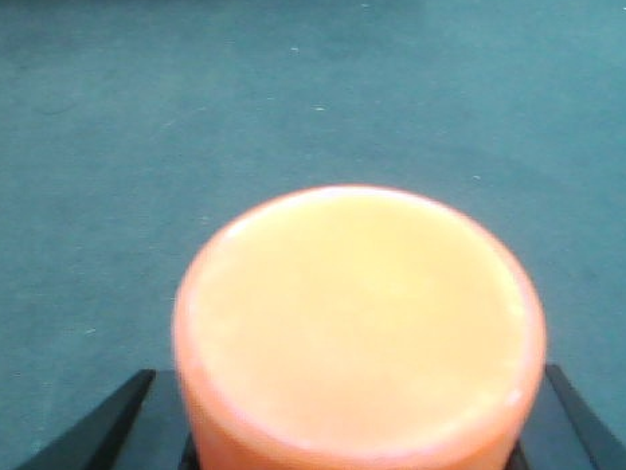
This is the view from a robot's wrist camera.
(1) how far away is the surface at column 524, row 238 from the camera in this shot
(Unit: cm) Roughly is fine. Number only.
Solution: 53
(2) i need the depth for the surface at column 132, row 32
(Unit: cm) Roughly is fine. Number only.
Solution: 79
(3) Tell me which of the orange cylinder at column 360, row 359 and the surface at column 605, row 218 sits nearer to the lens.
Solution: orange cylinder at column 360, row 359
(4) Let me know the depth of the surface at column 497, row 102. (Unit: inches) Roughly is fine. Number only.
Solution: 26
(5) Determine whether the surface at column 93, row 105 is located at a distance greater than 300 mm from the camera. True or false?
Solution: True.
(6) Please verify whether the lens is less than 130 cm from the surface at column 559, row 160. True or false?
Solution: True.
